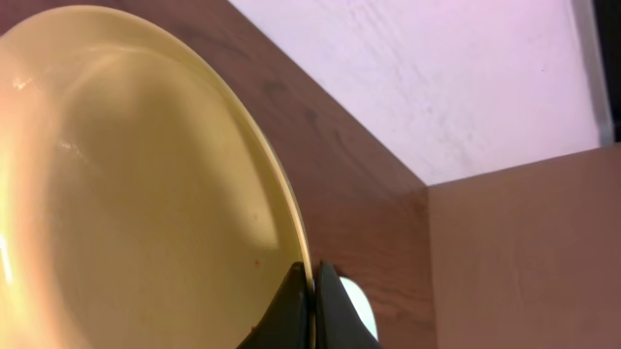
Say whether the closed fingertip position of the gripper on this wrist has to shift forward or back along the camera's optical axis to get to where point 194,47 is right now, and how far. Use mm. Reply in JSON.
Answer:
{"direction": "forward", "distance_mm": 296}

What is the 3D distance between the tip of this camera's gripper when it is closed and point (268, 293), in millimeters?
18

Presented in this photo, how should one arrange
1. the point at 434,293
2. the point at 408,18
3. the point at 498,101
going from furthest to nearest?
the point at 434,293, the point at 498,101, the point at 408,18

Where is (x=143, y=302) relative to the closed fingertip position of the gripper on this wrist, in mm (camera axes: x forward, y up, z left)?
(30, -17, 66)

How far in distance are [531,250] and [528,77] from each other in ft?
1.117

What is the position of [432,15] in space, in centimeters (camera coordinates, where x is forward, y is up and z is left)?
(42.8, 21.7, -17.1)

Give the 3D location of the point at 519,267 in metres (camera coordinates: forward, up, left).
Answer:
(0.622, -0.188, -0.423)

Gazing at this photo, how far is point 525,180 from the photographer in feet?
2.224

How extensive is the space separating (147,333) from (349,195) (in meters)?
0.467

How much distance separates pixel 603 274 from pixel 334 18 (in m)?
0.615

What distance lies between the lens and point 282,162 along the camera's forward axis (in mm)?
460

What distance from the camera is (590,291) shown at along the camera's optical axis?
1.756 feet

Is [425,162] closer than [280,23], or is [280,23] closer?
[280,23]

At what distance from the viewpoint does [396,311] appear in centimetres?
58.6

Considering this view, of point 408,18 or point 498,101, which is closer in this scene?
point 408,18

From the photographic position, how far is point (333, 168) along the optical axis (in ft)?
1.814

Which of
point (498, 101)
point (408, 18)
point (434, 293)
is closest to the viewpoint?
point (408, 18)

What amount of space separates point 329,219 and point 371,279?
142 mm

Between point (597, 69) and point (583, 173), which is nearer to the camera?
point (597, 69)

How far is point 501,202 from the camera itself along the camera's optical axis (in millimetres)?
696

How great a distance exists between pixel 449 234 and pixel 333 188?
1.263 ft

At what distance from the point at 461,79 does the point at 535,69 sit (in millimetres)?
107

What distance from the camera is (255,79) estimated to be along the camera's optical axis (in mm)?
461

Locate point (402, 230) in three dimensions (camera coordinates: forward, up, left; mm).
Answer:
(690, -125, -207)

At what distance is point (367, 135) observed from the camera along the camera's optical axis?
681 millimetres

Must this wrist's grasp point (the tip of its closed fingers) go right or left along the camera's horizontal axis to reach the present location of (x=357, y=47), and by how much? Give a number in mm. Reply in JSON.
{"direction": "right", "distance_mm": 77}

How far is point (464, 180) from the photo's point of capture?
0.778 metres
